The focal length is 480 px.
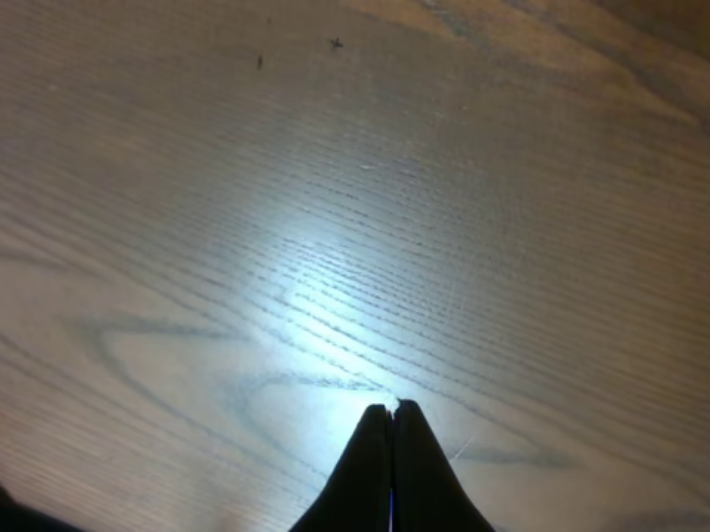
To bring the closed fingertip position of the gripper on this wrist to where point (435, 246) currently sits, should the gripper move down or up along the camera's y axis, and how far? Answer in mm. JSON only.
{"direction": "up", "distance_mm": 44}

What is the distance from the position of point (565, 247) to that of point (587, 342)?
0.05m

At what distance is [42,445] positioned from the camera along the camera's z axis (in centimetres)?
34.3

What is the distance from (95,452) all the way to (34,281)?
121mm

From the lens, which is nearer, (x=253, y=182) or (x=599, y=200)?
(x=599, y=200)

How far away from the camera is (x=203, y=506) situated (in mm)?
325

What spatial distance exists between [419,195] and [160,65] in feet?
0.47

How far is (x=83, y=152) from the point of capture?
0.27 m

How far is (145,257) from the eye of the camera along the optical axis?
0.28 metres

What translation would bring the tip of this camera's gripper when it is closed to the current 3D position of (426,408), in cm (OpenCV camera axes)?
(3.3, 4.5, 17.1)

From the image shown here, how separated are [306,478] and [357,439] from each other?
0.806ft

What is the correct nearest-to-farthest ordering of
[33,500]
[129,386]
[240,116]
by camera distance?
[240,116], [129,386], [33,500]

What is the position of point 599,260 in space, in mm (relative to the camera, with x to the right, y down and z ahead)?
(117, -2, 220)

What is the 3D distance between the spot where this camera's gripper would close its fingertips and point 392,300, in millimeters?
158

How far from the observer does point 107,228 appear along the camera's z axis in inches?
11.00

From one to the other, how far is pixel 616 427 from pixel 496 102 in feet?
0.58

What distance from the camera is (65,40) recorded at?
9.94 inches

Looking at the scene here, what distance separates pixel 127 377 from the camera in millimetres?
307

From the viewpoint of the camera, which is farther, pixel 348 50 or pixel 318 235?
pixel 318 235

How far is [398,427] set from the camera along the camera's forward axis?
84 mm

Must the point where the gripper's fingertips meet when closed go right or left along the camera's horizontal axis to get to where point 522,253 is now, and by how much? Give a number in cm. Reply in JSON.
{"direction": "right", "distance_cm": 7.5}

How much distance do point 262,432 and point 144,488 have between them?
10.5 cm

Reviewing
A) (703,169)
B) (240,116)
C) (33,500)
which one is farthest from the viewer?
(33,500)

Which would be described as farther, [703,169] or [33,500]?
[33,500]

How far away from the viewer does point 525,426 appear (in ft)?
0.83

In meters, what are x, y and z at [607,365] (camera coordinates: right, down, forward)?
(0.128, 0.051, 0.234)

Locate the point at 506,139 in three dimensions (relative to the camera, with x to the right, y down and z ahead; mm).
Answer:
(70, -58, 215)
